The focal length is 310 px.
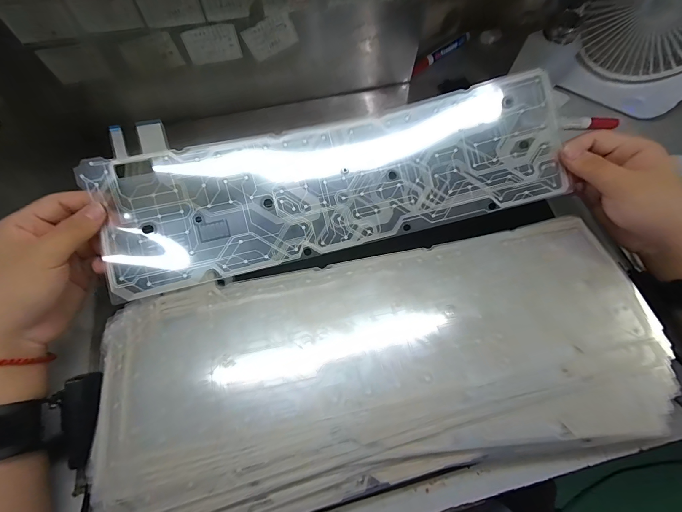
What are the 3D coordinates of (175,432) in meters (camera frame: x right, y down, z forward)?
(-0.121, 0.129, 0.228)

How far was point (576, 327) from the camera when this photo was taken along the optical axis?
262mm

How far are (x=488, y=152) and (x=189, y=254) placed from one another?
29.9cm

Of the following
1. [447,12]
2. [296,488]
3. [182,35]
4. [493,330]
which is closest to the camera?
[296,488]

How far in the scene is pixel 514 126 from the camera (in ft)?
0.980

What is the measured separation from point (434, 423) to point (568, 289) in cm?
17.1

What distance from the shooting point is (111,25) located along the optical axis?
325 millimetres

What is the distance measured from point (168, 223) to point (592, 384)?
37.9 centimetres

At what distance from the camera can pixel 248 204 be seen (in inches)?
11.49

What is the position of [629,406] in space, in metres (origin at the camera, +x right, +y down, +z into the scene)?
(0.232, 0.120, 0.249)

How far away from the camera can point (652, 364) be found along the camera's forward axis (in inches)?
10.08

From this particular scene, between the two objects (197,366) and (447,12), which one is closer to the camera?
(197,366)

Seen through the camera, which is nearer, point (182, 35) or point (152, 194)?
point (152, 194)

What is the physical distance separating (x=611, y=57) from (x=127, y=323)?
0.661 m

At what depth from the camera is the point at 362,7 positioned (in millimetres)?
375

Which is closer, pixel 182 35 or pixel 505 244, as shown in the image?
pixel 505 244

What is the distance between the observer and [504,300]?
0.272m

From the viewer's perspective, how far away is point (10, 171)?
0.305 m

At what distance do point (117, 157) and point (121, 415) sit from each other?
209mm

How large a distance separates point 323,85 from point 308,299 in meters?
0.345

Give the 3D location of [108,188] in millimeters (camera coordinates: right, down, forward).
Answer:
(-200, -58, 267)

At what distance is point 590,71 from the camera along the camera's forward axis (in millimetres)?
447

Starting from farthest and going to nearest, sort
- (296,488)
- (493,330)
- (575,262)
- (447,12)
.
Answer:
(447,12) → (575,262) → (493,330) → (296,488)
